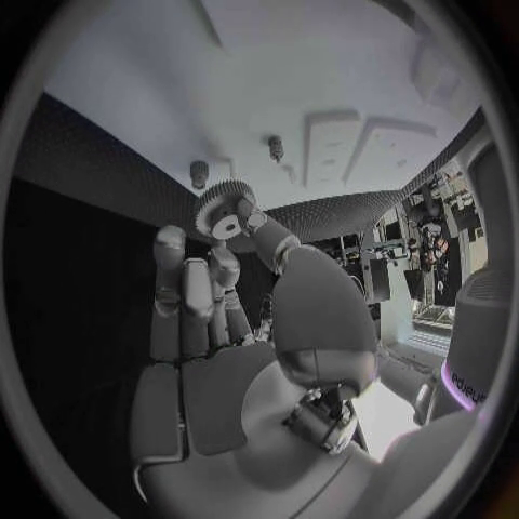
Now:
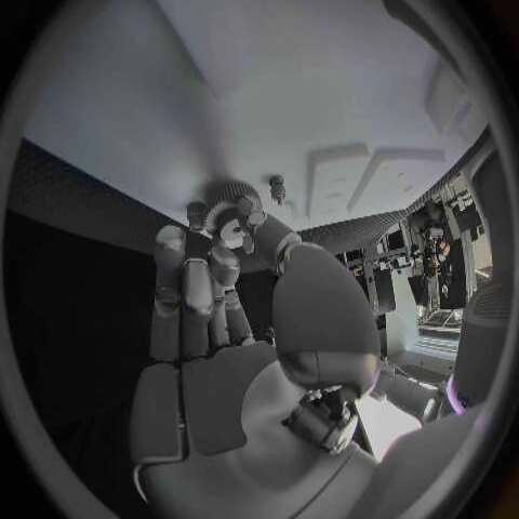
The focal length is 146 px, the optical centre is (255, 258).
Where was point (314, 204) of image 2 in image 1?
[310, 171]
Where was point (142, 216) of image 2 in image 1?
[145, 179]
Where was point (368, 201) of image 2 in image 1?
[363, 174]
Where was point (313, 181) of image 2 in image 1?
[308, 144]
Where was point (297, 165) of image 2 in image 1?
[294, 128]
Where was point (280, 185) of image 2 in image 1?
[279, 144]
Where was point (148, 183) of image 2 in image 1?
[155, 139]
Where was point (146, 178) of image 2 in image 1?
[154, 134]
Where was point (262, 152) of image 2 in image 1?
[262, 112]
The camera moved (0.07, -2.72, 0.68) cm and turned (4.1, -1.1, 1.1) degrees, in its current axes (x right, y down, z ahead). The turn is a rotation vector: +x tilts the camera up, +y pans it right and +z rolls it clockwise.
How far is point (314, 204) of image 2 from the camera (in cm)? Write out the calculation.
Same point in image 1: (310, 171)
Lens distortion: too large to triangulate
Depth by eye ≈ 17.1 cm
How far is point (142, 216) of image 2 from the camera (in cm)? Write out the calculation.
Same point in image 1: (145, 179)
Lens distortion: too large to triangulate
Depth by eye ≈ 14.8 cm
